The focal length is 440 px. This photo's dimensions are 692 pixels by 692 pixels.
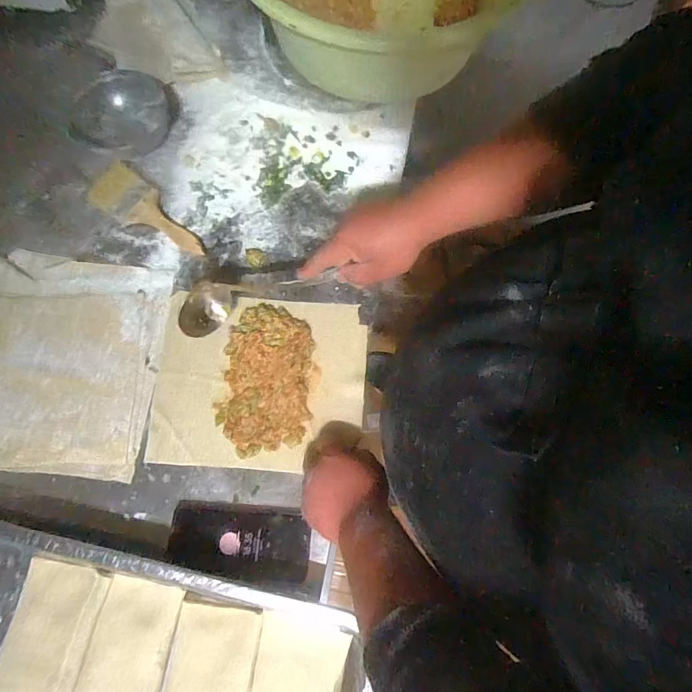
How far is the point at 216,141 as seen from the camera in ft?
2.282

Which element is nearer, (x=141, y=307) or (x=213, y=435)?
(x=213, y=435)

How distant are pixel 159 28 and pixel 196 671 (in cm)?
94.1

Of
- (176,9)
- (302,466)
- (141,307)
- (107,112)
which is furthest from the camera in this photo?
(176,9)

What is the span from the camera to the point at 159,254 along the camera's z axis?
0.632m

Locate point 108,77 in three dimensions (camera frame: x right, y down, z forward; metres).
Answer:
(-0.373, -0.421, 0.690)

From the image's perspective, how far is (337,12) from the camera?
723mm

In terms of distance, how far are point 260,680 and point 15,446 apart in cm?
40.6

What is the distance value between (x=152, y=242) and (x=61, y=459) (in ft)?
1.029

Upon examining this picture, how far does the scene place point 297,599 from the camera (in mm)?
480

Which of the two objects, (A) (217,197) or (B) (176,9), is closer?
(A) (217,197)

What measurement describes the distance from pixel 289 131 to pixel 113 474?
1.806 ft

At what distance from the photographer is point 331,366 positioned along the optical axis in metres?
0.586

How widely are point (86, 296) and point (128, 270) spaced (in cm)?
6.7

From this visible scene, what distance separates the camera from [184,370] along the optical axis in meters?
0.585

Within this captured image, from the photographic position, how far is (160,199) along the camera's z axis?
2.139 feet

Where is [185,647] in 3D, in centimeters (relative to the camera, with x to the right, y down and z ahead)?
(-17.5, 32.7, 47.7)

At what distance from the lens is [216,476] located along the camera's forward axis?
1.814ft

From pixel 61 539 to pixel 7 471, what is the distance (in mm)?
135

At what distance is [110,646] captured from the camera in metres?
0.475

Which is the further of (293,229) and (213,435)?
(293,229)

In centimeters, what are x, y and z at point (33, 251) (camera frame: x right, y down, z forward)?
(-44.6, -13.5, 62.8)

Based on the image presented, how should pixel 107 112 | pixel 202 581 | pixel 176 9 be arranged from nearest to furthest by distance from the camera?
1. pixel 202 581
2. pixel 107 112
3. pixel 176 9
